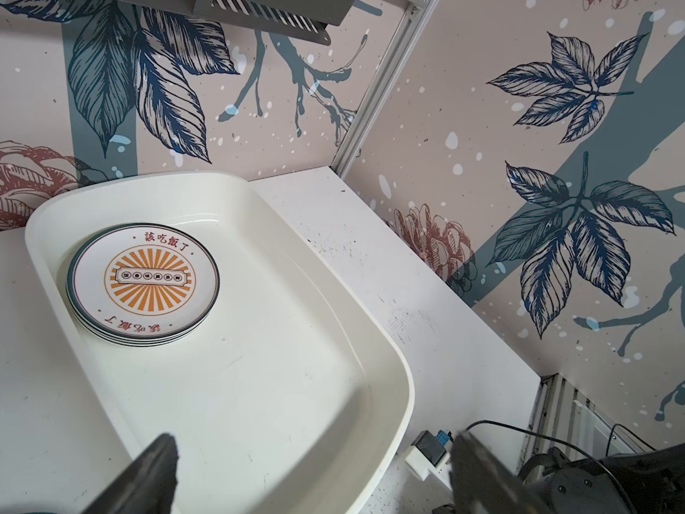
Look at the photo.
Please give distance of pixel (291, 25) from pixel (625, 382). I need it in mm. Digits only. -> 879
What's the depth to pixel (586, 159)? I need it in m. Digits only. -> 0.65
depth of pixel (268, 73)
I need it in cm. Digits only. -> 59
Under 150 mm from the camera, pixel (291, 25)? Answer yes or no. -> no
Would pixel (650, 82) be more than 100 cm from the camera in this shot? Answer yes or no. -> no
